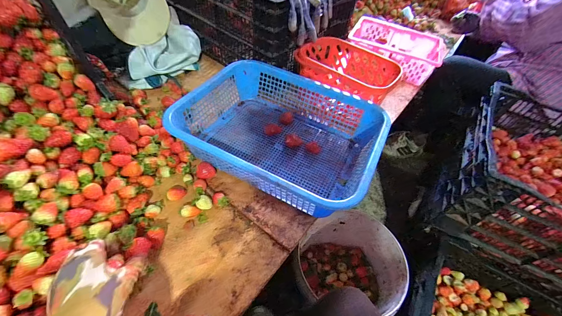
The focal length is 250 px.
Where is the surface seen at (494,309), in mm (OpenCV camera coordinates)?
(533, 377, 628)

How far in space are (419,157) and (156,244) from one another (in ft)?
3.47

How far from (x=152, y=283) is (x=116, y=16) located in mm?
782

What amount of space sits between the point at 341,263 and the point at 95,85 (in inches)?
29.59

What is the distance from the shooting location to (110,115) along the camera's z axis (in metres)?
0.48

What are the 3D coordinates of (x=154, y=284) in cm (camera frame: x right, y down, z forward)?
(-19.1, 19.1, 38.0)

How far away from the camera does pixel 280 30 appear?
56.7 centimetres

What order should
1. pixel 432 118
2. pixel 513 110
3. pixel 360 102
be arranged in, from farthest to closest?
pixel 432 118
pixel 513 110
pixel 360 102

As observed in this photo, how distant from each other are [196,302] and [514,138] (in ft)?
3.10

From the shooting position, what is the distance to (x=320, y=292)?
68.8 cm

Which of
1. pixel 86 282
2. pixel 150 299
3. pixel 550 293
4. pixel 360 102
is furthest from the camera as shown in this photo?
pixel 550 293

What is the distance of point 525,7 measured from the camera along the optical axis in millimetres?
698

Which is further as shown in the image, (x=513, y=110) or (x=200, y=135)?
(x=513, y=110)

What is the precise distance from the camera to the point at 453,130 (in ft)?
2.99

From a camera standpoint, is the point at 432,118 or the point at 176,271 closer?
the point at 176,271

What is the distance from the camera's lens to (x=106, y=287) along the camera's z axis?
0.28 metres

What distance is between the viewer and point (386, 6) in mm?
1067

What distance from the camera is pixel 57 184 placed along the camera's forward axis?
15.83 inches

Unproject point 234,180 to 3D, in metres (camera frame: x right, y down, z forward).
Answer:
(-0.091, 0.044, 0.499)

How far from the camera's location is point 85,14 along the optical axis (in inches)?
27.98

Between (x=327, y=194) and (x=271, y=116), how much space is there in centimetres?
24.4

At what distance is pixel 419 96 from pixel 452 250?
23.44 inches

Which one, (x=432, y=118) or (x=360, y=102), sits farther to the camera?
(x=432, y=118)
